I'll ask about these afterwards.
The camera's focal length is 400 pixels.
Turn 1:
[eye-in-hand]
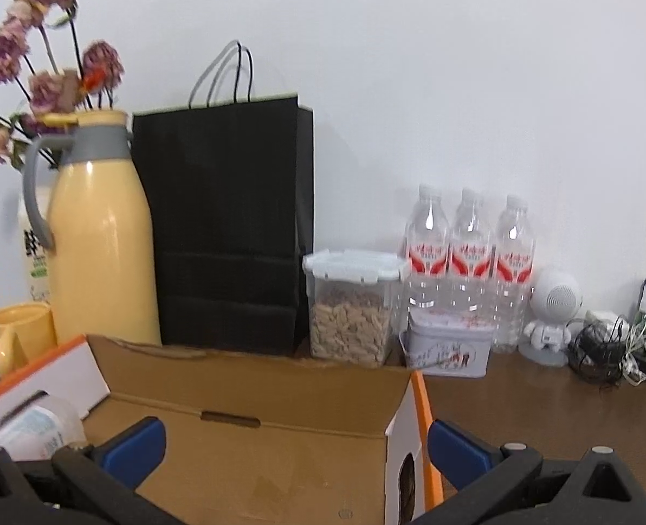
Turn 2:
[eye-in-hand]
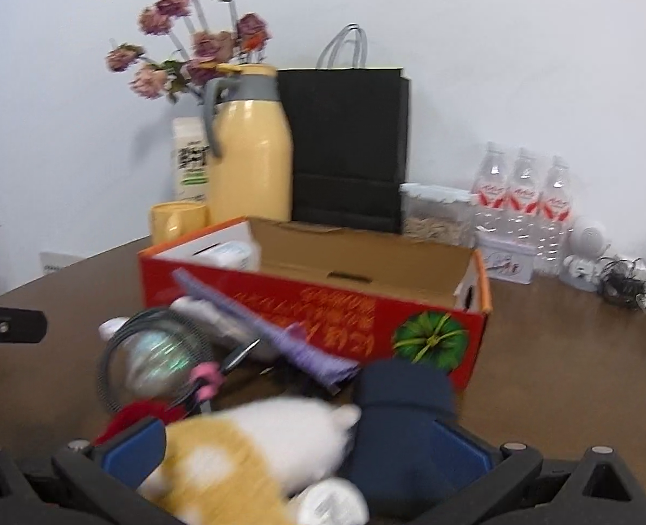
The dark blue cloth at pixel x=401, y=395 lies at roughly 24.5 cm from the camera.
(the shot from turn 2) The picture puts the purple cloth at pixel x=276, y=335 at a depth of 25.8 cm.
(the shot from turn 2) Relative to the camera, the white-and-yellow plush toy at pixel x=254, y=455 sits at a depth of 16.2 cm.
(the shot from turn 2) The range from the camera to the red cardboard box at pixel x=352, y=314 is 31.6 cm.
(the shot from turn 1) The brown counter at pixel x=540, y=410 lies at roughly 38.3 cm from the camera.
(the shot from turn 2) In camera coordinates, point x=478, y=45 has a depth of 65.7 cm.
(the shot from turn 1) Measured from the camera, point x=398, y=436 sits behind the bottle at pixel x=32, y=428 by 9.1 cm.
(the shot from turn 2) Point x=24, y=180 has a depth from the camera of 116.8 cm.
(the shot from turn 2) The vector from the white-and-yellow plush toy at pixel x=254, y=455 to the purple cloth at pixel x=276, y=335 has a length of 10.3 cm.
